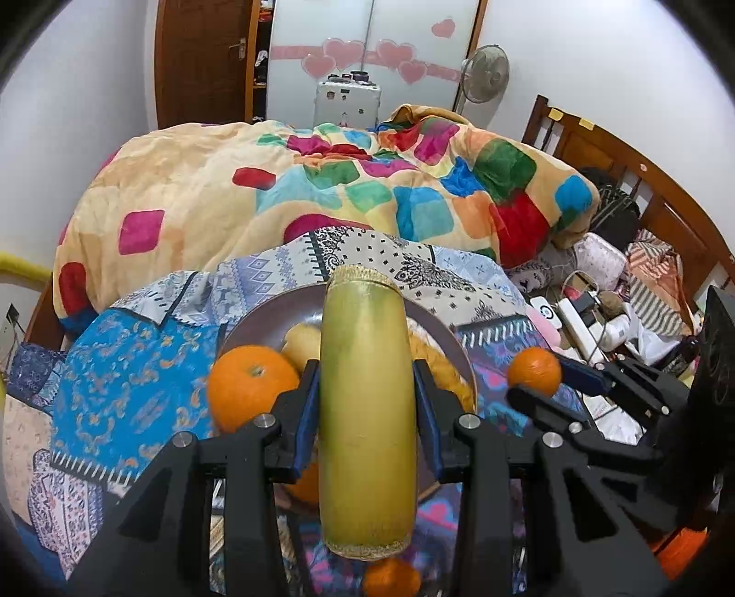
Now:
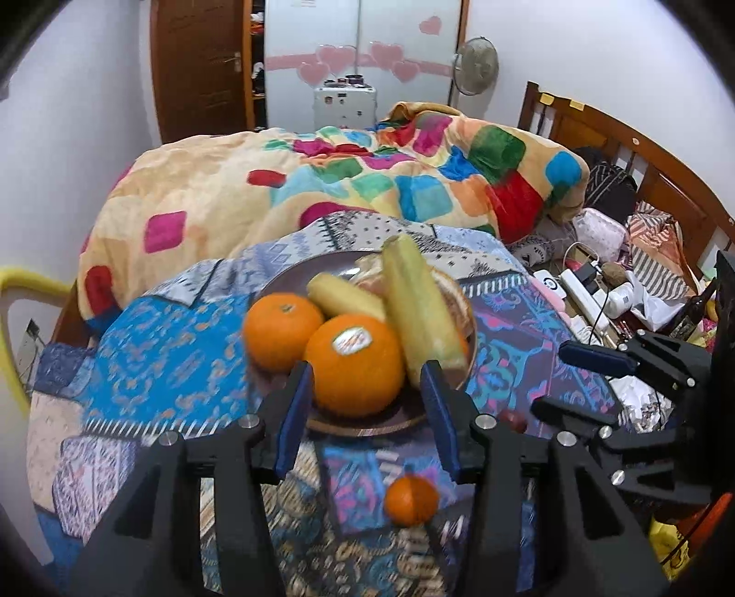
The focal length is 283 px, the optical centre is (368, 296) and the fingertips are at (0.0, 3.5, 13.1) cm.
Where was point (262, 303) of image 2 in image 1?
[230, 359]
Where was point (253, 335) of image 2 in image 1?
[218, 401]
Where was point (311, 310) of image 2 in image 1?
[284, 369]
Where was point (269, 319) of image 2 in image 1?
[236, 385]
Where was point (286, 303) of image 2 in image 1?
[257, 365]
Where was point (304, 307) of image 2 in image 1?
[276, 369]
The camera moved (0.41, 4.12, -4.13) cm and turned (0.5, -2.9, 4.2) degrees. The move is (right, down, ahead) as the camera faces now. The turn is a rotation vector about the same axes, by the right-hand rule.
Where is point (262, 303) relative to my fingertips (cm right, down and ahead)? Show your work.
In image 1: (230, 359)
Lens distortion: too large to triangulate
Estimated depth ≈ 19.7 cm
Right of the camera ≈ -7.7 cm
Down from the camera ≈ 0.5 cm
Offset = (right, down, depth) − fingertips = (-7.7, 0.5, 19.7) − (0.0, 3.5, 13.1) = (-7.7, -3.0, 6.6) cm
Between the fingers? no
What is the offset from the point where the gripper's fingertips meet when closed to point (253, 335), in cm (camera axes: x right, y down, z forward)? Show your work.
In image 1: (218, 401)
Lens distortion: too large to triangulate
Estimated depth ≈ 18.7 cm
Right of the camera ≈ -8.1 cm
Down from the camera ≈ 2.8 cm
Offset = (right, down, depth) − fingertips = (-8.1, 2.8, 18.7) − (0.0, 3.5, 13.1) = (-8.1, -0.7, 5.6) cm
Between the fingers? no
